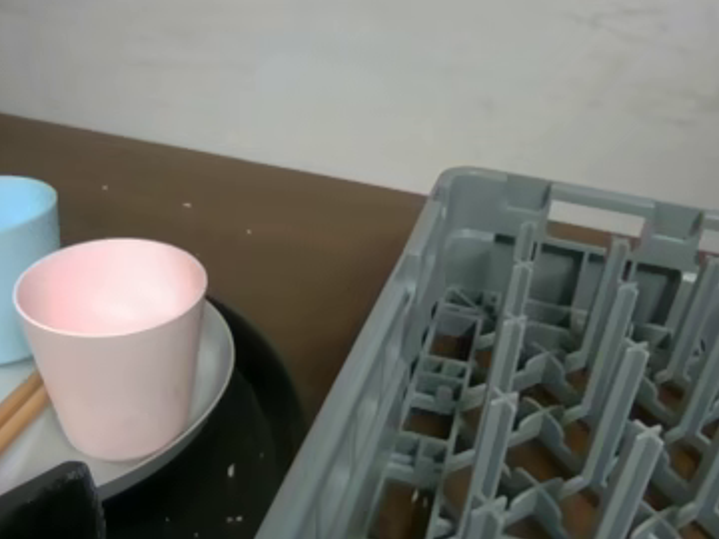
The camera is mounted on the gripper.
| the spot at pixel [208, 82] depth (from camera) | 0.652 meters. |
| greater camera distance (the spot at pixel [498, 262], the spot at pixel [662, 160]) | The spot at pixel [662, 160]. |
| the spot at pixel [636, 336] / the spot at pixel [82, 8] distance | 0.599 meters. |
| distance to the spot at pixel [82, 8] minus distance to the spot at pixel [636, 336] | 0.230 meters. |
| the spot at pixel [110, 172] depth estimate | 0.626 meters. |
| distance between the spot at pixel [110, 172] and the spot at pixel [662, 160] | 0.506 meters. |
